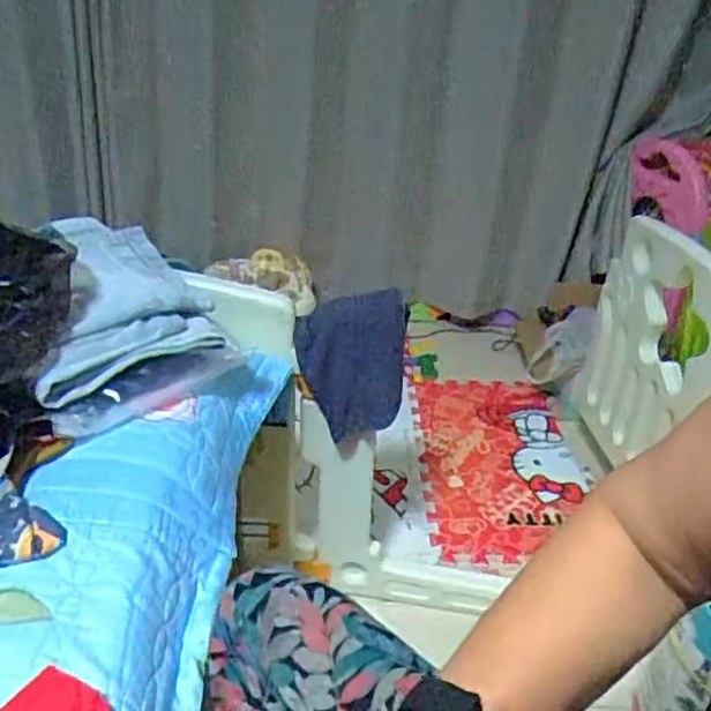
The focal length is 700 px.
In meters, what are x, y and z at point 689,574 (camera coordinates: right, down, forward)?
(0.175, 0.115, 0.368)

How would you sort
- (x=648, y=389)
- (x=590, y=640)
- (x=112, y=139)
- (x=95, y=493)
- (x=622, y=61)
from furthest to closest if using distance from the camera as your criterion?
(x=622, y=61) → (x=112, y=139) → (x=648, y=389) → (x=95, y=493) → (x=590, y=640)

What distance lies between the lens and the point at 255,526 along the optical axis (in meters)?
1.164

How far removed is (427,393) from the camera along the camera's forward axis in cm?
181.5

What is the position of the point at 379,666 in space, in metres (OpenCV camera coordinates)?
(0.017, 0.227, 0.513)

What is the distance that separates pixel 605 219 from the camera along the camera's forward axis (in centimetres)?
222.4

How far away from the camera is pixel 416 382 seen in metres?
1.882

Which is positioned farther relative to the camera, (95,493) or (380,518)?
(380,518)

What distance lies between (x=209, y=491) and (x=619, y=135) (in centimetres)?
174.6

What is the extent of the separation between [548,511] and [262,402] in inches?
30.61

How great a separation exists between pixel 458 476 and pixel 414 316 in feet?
2.787

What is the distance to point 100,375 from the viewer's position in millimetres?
727

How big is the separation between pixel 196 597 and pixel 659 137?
75.02 inches

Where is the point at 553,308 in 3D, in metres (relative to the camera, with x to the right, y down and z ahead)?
(0.536, -0.127, 1.904)

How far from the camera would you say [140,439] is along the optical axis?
730mm

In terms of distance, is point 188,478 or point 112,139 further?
point 112,139

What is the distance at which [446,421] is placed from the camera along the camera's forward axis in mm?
1696

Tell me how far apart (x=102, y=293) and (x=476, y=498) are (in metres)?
0.944

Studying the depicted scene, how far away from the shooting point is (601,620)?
1.204 ft

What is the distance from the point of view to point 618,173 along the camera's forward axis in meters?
2.142

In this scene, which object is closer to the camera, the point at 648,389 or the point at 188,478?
the point at 188,478

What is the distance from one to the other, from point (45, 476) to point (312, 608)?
297 millimetres

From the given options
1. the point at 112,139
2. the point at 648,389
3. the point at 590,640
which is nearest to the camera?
the point at 590,640
